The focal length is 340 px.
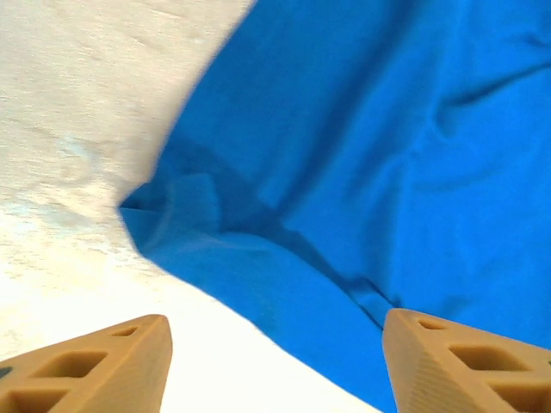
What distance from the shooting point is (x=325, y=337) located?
0.202 metres

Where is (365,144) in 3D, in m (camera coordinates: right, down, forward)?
(0.053, -0.034, 0.191)

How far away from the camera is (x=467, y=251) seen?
24.6cm

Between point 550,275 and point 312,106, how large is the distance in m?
0.288

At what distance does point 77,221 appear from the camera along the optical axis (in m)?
0.142

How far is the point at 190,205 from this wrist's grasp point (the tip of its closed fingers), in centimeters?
8.3

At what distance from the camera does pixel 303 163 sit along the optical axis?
0.596ft

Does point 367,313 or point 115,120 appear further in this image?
point 367,313

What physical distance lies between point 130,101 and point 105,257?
0.070m

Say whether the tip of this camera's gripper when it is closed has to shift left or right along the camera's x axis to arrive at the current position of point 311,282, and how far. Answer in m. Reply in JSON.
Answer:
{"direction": "right", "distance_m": 0.022}

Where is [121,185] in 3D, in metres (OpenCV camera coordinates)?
(-0.066, -0.008, 0.148)

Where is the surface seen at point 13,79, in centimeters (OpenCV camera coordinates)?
(-9.9, -4.8, 12.7)

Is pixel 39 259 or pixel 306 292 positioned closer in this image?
pixel 39 259

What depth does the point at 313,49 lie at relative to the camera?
17.7cm

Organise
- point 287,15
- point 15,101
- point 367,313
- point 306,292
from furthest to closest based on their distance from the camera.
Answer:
1. point 367,313
2. point 306,292
3. point 287,15
4. point 15,101

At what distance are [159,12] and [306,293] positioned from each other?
158mm

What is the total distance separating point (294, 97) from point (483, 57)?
0.151 m

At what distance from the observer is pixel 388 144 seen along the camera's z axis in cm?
19.8

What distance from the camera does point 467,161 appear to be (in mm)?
232

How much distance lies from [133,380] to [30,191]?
0.332 ft

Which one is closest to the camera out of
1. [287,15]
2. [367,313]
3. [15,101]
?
[15,101]

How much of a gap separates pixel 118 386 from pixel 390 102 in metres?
0.189

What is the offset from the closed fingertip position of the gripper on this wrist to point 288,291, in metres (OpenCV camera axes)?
(0.009, 0.014, 0.093)

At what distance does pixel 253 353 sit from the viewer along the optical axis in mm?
188

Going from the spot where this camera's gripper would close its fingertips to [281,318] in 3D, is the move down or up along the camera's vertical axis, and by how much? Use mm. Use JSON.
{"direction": "down", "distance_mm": 30}

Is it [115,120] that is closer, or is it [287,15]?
[115,120]

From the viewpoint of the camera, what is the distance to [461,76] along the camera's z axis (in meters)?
0.223
